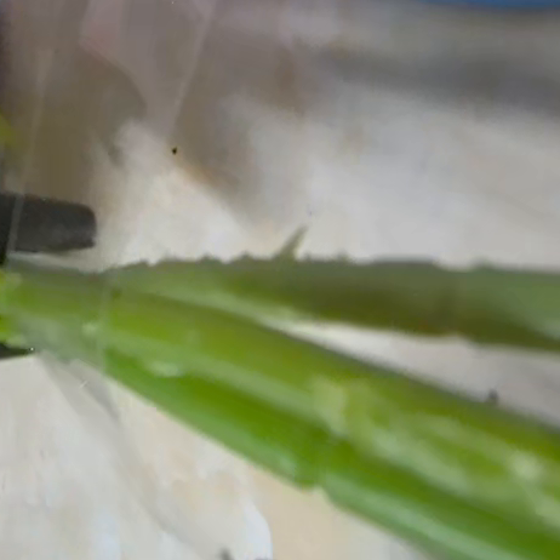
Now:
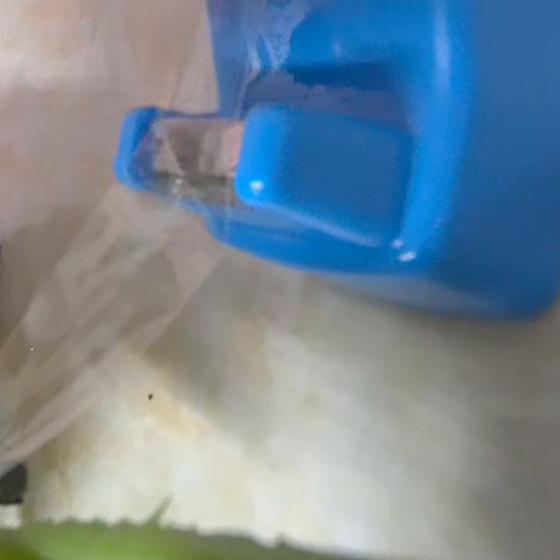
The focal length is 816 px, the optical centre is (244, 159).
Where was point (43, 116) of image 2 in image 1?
out of view
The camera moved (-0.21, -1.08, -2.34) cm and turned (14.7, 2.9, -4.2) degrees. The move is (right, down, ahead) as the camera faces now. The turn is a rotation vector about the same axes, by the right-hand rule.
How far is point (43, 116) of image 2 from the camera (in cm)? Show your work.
Same point in image 1: out of view, so can't triangulate
Estimated depth ~ 26.5 cm
